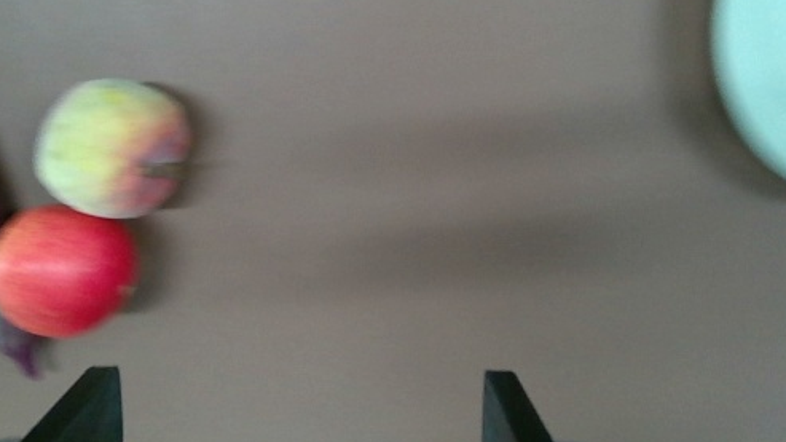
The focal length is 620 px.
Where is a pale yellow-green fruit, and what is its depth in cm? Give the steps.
Position in the image: (112, 142)
Edge pixels: (40, 127), (181, 166)
Span in pixels = √((181 - 40)² + (166 - 127)²) = 146 px
Physical span ≈ 8.0 cm
Distance = focal length · physical span / span in pixels = 620 · 8.0 / 146 = 34.0 cm
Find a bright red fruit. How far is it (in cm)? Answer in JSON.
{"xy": [59, 262], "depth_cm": 34.6}
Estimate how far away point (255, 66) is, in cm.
37.6
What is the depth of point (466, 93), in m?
0.38
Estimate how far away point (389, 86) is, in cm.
37.7
